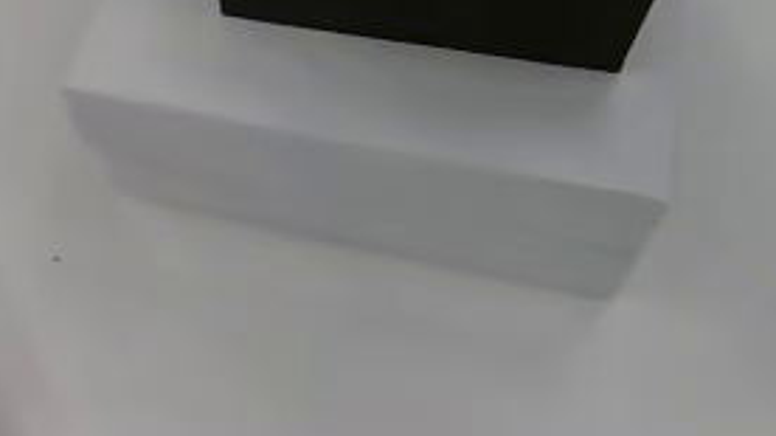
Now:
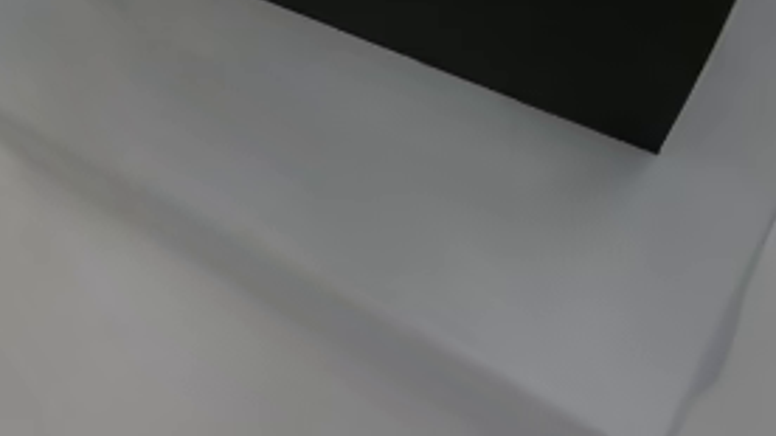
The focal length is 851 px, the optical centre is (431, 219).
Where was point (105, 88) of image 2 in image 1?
[317, 99]
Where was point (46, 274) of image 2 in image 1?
[216, 272]
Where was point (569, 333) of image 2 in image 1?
[611, 159]
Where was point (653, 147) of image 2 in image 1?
[616, 69]
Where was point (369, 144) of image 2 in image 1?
[476, 97]
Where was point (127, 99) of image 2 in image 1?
[333, 102]
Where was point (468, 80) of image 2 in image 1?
[514, 56]
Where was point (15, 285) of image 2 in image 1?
[196, 285]
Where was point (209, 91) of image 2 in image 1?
[377, 89]
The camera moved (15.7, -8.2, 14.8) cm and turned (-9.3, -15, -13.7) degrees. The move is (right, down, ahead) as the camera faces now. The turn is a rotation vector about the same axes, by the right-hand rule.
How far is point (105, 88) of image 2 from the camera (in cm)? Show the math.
In image 1: (317, 99)
Lens distortion: small
Corrected for the turn = (317, 99) rotated by (9.3, 15, 13.7) degrees = (590, -44)
Parallax in x = 590 - 105 = 485 px
Pixels from centre = 590 - 431 = 159 px
Depth = (focal length × move right - pixels from centre × move ahead) / parallax = (851 × 15.7 - 159 × 14.8) / 485 = (13360.7 - 2353.2) / 485 = 11007.5 / 485 = 22.7 cm
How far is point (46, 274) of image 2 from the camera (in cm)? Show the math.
In image 1: (216, 272)
Lens distortion: small
Corrected for the turn = (216, 272) rotated by (9.3, 15, 13.7) degrees = (451, 110)
Parallax in x = 451 - 46 = 405 px
Pixels from centre = 451 - 431 = 20 px
Depth = (focal length × move right - pixels from centre × move ahead) / parallax = (851 × 15.7 - 20 × 14.8) / 405 = (13360.7 - 296) / 405 = 13064.7 / 405 = 32.3 cm
